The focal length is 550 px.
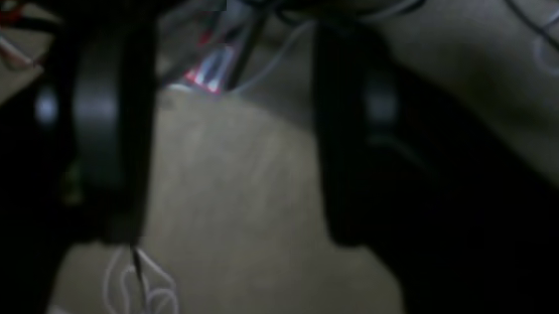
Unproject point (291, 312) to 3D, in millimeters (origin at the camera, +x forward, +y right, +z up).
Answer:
(1437, 24, -380)

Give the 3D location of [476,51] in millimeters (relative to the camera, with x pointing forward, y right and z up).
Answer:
(1041, 362, 197)

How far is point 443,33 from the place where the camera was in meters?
1.036

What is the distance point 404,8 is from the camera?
1.025m

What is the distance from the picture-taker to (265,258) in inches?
53.57

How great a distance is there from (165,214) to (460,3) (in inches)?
32.26

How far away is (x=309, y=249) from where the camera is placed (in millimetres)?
1319

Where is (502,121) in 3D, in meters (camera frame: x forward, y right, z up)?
(1.101, 0.423, 0.072)

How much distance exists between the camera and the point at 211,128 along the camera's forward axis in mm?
1201

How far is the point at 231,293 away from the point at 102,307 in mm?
435

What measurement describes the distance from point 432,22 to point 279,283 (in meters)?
0.720

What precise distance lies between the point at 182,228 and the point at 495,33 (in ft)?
2.706

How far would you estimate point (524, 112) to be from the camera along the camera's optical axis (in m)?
1.080

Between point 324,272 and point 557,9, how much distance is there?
740mm

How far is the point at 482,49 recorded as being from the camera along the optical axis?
1035mm

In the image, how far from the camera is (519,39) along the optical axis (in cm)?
101.1

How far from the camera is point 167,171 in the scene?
1.289m

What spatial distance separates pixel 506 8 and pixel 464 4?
0.068 metres
